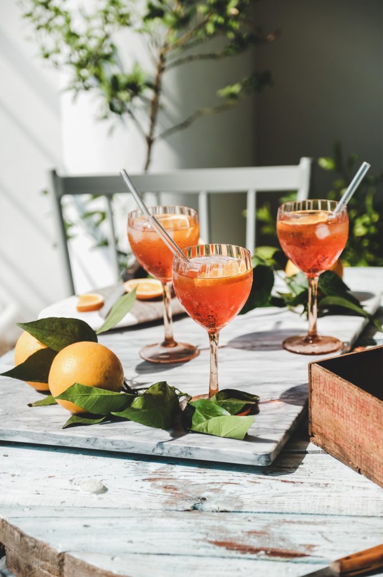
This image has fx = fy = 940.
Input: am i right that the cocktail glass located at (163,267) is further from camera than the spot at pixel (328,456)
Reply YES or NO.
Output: YES.
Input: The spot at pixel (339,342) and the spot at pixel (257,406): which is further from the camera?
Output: The spot at pixel (339,342) is the farther one.
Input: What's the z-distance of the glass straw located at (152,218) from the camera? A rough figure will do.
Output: The depth is 0.97 meters.
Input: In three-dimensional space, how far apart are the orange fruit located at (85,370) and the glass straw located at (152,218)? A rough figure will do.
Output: The distance is about 0.17 meters.
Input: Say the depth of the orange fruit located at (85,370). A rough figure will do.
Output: Somewhere near 0.94 meters.
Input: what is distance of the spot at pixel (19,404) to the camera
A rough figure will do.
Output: I'd estimate 1.00 meters.
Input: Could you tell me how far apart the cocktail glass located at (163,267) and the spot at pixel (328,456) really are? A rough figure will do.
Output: Looks like 0.33 meters.
